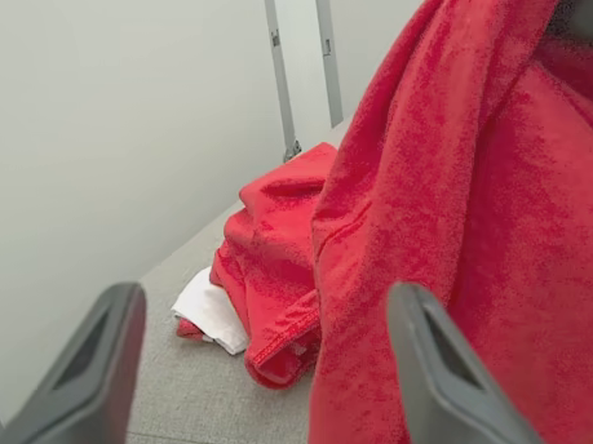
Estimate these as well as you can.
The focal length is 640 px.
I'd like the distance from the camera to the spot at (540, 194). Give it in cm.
17.6 cm
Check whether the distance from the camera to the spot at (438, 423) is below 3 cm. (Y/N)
N
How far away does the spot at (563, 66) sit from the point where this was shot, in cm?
19.4 cm
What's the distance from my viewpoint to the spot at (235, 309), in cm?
41.6 cm
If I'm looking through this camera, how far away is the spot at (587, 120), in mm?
186 mm
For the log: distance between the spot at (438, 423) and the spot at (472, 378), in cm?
0.7 cm
